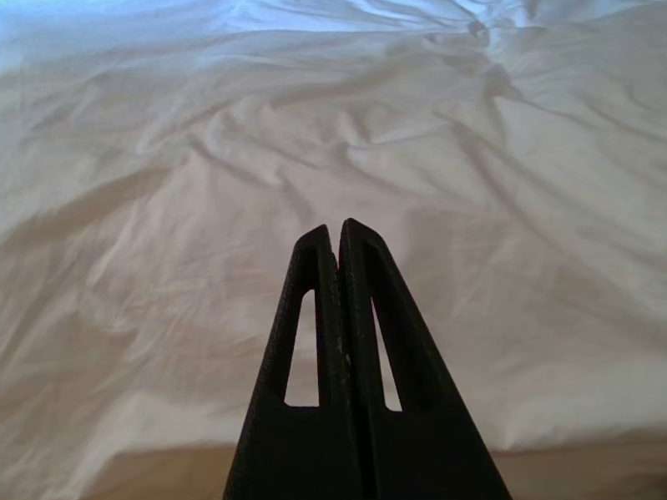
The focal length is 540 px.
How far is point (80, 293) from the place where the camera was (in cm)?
33.8

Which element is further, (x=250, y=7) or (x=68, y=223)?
(x=250, y=7)

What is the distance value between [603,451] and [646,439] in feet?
0.077

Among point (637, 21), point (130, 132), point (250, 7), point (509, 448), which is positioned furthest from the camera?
point (250, 7)

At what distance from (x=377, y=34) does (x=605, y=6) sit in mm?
301

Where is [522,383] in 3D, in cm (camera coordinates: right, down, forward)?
(11.1, 7.9, 32.8)

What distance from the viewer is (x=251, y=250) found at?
339 millimetres

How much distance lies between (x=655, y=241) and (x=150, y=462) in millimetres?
339

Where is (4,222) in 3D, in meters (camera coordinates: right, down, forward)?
(-0.217, -0.018, 0.340)

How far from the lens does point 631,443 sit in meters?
0.314

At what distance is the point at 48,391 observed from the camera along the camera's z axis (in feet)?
1.075

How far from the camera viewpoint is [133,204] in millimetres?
354

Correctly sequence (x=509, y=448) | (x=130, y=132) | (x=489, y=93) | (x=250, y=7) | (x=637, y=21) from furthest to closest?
(x=250, y=7) > (x=637, y=21) > (x=489, y=93) > (x=130, y=132) > (x=509, y=448)

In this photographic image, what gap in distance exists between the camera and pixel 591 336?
1.096 feet

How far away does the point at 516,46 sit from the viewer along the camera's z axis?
58.4 cm

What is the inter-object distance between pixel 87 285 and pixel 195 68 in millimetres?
252

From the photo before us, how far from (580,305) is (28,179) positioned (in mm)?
370

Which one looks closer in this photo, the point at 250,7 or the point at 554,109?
the point at 554,109

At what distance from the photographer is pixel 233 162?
378mm

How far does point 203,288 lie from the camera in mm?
332

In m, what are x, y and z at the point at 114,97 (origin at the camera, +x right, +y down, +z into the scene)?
(-0.185, -0.129, 0.445)

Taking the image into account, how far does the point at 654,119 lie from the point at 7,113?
0.484m

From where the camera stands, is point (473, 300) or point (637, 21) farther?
point (637, 21)
